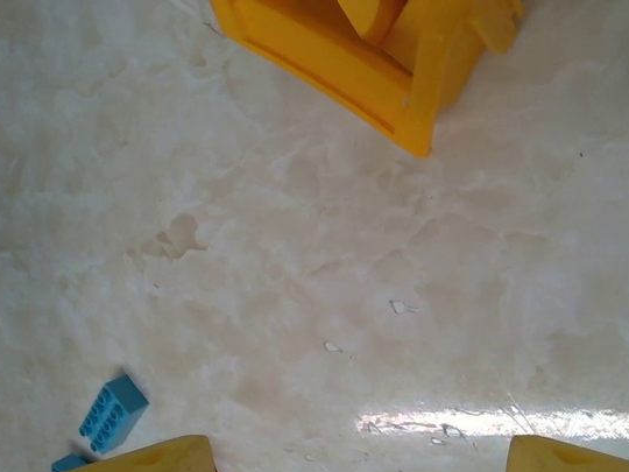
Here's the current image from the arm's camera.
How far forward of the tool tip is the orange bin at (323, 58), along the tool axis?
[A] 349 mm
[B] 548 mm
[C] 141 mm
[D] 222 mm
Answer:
C
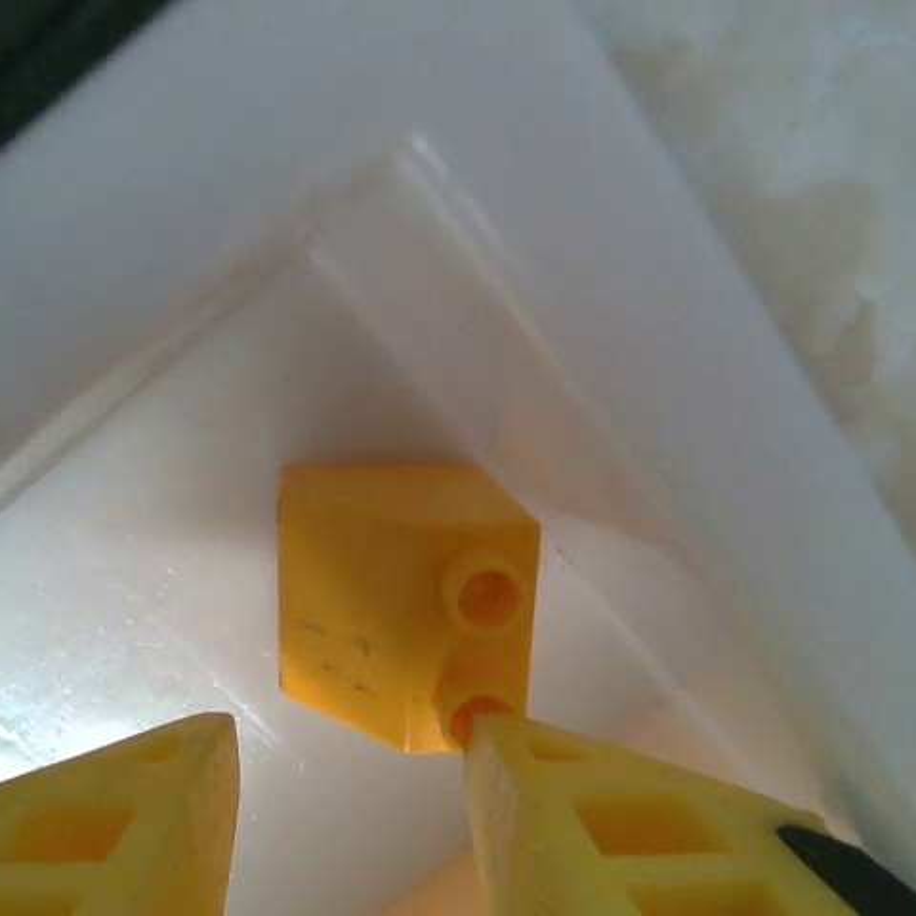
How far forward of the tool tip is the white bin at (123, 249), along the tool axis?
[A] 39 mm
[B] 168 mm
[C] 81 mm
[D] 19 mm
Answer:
A
